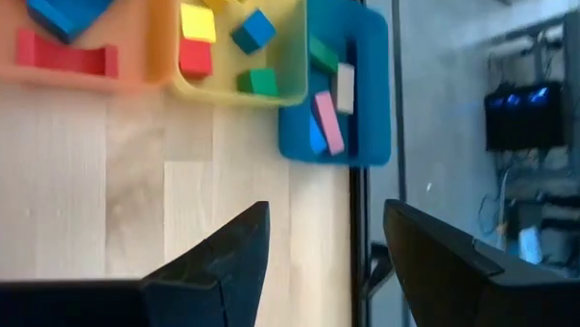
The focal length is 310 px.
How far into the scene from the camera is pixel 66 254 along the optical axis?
25.0 centimetres

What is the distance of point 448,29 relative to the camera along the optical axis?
87.30 inches

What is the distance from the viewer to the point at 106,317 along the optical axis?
3.6cm

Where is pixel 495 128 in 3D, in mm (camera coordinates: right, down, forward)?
(1639, -279, 2435)

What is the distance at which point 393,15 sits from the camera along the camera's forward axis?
1.859 meters

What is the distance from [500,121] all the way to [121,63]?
2803 millimetres

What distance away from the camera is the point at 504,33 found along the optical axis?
2.709 m

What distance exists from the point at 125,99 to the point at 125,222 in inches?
4.28

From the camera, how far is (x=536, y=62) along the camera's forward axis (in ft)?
8.174

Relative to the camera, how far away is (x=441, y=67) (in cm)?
213.5

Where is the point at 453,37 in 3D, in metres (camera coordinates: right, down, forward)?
(1.200, -0.918, 2.254)

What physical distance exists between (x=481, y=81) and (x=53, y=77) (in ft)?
9.426

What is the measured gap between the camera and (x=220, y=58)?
327mm

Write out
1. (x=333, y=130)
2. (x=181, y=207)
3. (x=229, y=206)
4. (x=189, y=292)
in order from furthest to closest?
(x=333, y=130)
(x=229, y=206)
(x=181, y=207)
(x=189, y=292)

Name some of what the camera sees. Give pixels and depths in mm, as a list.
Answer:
- teal square bin (365, 89): 406 mm

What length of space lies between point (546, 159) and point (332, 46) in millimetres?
2892

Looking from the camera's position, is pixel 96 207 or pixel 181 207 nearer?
pixel 96 207

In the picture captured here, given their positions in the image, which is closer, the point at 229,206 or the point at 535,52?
the point at 229,206
